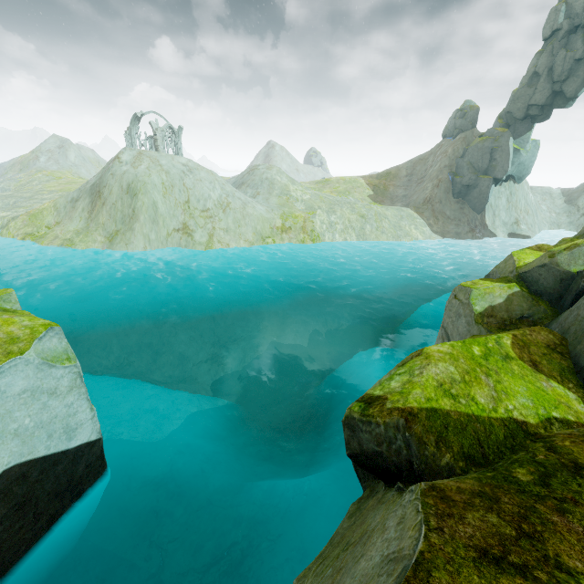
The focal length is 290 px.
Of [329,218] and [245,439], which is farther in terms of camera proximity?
[329,218]

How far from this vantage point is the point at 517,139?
138 ft

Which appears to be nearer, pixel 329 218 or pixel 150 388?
pixel 150 388

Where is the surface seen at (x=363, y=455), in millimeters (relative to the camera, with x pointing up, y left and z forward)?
(-3050, -1334, 5438)

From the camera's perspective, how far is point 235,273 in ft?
93.6

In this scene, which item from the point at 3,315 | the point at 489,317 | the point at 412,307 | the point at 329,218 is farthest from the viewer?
the point at 329,218

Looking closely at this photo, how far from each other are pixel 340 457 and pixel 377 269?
25.6m

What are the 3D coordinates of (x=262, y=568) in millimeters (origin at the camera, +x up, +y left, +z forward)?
(-7302, 782, 7699)

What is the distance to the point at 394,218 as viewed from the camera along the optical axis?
40.2 meters

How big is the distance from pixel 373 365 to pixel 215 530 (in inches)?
384

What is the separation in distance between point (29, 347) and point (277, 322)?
70.4 feet

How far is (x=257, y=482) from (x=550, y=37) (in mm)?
58823

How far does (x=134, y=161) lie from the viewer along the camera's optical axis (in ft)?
93.5

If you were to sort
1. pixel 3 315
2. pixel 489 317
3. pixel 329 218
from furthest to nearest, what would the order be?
pixel 329 218
pixel 489 317
pixel 3 315

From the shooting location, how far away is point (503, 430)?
5.03m

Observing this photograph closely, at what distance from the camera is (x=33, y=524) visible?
6117mm

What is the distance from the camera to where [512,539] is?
3.02m

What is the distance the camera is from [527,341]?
713 centimetres

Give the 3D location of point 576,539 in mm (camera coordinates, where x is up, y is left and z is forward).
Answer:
(-2512, -2882, 2961)

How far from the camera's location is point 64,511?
6.93 m

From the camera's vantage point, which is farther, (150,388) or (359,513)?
(150,388)

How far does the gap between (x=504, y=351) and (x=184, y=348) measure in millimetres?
21524

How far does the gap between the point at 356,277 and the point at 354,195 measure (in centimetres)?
2101
